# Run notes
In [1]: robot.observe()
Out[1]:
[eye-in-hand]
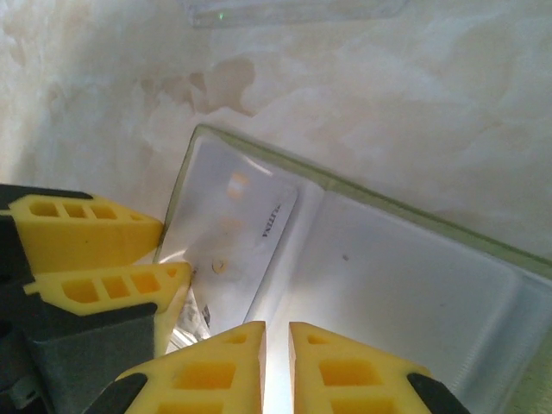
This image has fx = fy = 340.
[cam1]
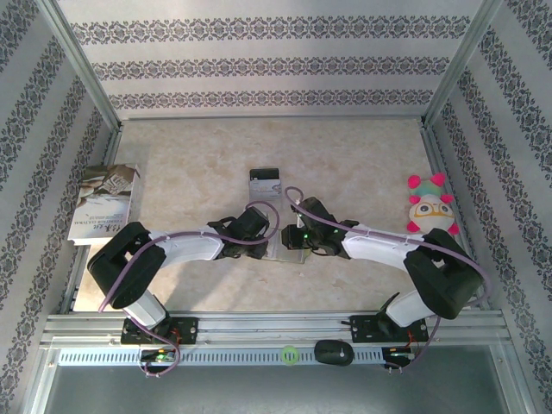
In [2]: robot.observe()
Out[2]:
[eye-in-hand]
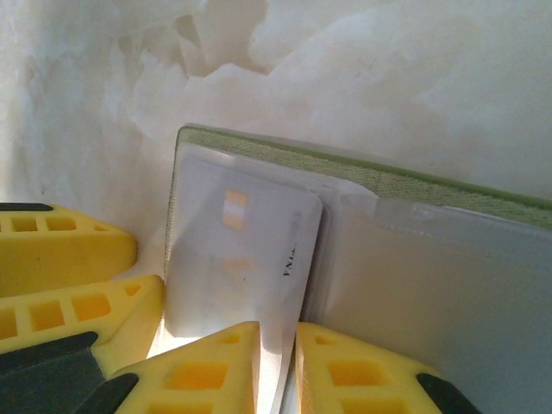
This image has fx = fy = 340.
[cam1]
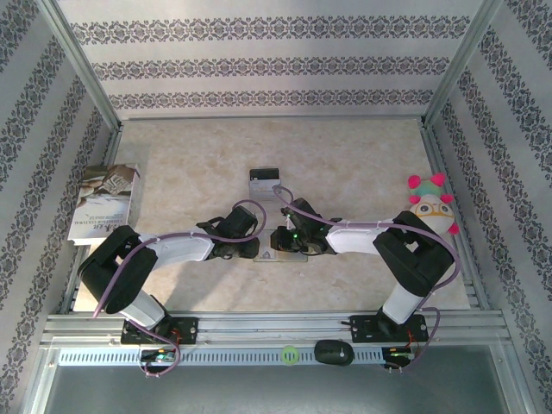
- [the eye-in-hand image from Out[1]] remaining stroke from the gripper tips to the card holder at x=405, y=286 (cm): 2.6
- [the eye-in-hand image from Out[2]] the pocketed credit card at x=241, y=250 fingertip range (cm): 2.9
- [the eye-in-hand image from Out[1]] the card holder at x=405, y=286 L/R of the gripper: right
